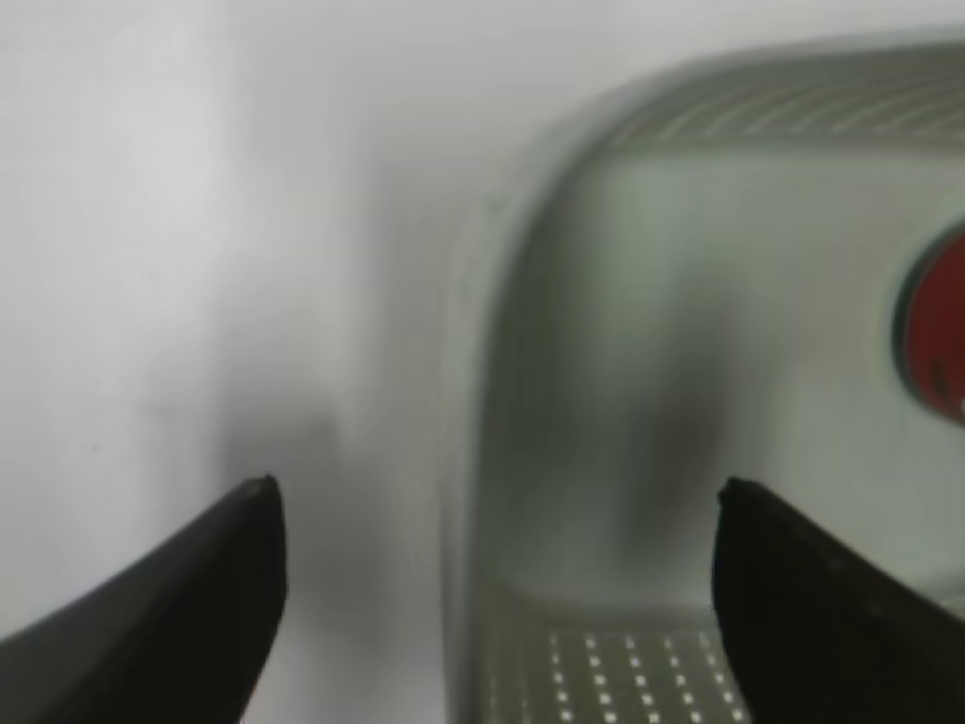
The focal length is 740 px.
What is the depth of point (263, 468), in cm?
16.9
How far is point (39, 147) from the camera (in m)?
0.144
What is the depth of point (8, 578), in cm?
16.5
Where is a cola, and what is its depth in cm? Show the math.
Position in the image: (943, 323)
Opposite edges: (928, 246), (928, 408)
Span in pixels = 408 − 246 = 162 px
True span ≈ 4.1 cm
Depth = focal length × true span / span in pixels = 740 × 4.1 / 162 = 18.7 cm
